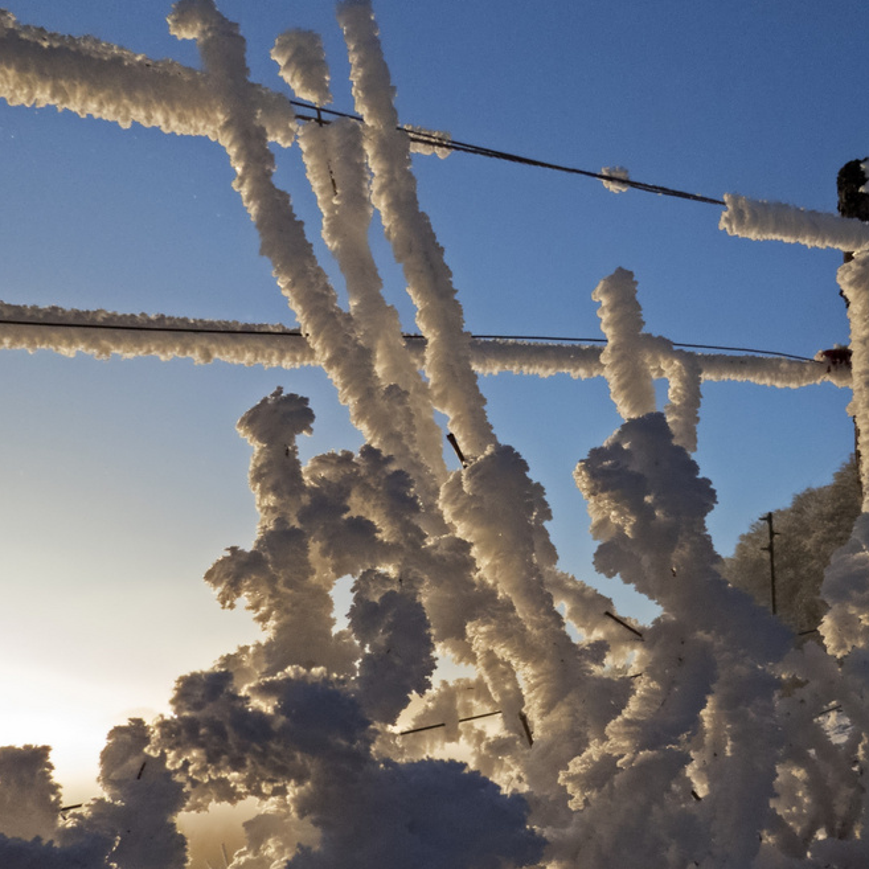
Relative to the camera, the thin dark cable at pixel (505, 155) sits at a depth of 131.4 centimetres.
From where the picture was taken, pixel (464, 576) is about 76.1 centimetres away.
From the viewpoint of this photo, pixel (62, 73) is 92.3 centimetres away.
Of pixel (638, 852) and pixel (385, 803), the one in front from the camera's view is pixel (385, 803).
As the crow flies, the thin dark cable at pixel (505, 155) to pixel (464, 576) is 73.2 centimetres.
